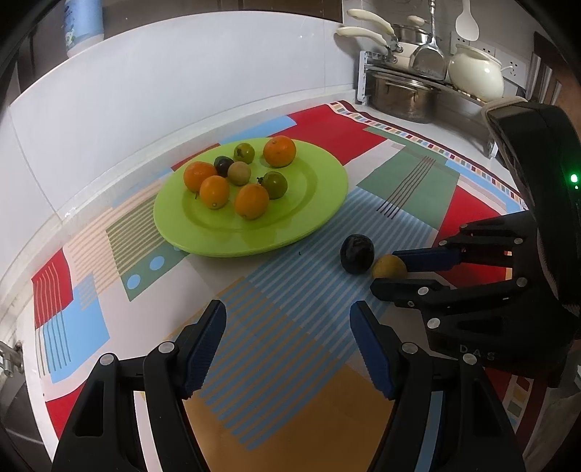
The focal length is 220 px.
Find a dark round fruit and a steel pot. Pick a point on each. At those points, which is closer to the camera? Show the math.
Dark round fruit: pixel (358, 253), depth ≈ 15.9 cm
Steel pot: pixel (406, 99), depth ≈ 40.1 cm
Comparison: 15.9 < 40.1
Closer to the camera: dark round fruit
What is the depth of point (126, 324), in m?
0.15
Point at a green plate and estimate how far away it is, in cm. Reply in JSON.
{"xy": [194, 228], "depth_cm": 19.9}
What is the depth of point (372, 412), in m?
0.10
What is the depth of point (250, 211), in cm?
19.8
